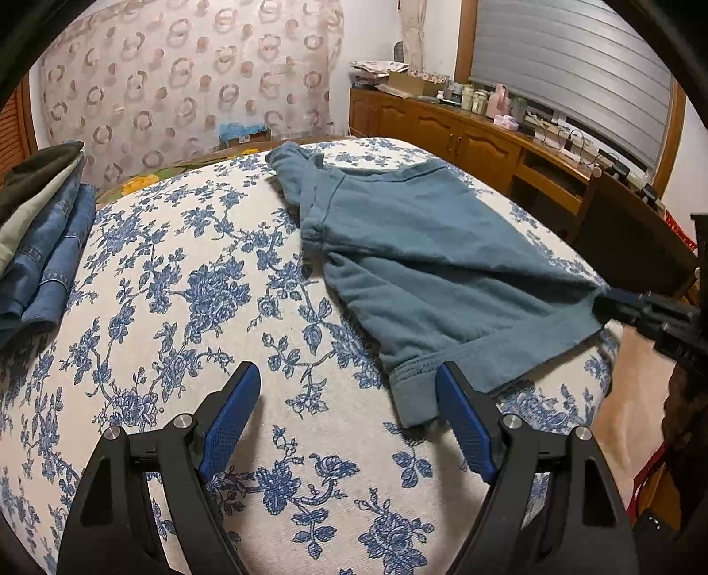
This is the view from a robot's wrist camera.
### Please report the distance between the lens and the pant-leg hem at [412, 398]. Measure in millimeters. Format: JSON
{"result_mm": 117}

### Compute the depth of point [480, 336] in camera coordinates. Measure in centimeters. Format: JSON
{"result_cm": 14}

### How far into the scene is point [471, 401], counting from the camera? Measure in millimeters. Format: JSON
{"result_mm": 82}

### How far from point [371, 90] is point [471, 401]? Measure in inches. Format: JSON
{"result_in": 86}

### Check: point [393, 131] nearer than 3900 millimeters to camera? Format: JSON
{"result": true}

